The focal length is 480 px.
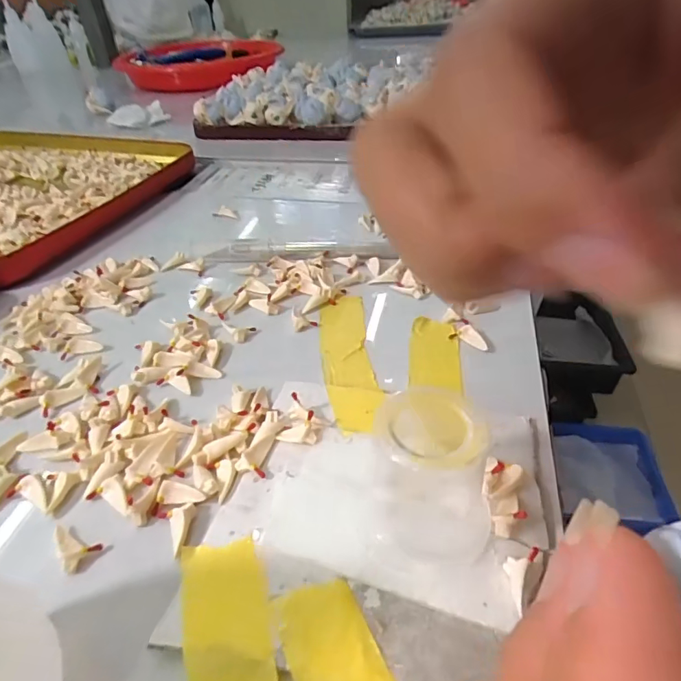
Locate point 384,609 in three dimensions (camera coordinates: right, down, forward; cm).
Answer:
(1.1, 6.6, 11.8)

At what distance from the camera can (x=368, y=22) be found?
93.8 centimetres

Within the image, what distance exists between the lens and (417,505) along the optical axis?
0.452ft

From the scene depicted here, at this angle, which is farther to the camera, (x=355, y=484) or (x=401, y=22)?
(x=401, y=22)

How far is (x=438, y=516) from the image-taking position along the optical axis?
0.135 meters

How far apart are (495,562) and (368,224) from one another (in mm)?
206

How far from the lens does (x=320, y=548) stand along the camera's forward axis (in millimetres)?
130

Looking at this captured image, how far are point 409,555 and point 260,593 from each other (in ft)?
0.128

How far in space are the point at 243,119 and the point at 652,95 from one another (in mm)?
392

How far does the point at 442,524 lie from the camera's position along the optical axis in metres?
0.134

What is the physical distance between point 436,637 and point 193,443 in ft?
0.296

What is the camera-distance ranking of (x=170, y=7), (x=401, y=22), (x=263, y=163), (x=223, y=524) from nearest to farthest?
(x=223, y=524)
(x=263, y=163)
(x=170, y=7)
(x=401, y=22)

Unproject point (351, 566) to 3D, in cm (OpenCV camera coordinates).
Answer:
(0.3, 5.8, 12.5)

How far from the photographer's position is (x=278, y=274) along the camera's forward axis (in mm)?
245

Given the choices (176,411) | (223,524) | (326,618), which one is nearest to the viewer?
(326,618)

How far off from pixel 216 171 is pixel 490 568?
342mm

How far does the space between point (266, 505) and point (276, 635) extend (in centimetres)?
3.6

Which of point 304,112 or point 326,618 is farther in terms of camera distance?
point 304,112

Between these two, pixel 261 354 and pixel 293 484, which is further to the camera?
pixel 261 354

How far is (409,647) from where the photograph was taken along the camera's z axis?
112mm

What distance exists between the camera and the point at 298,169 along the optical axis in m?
0.373

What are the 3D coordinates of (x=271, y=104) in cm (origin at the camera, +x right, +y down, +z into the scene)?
(-6.0, -20.5, 41.8)

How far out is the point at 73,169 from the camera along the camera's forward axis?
38.4 centimetres
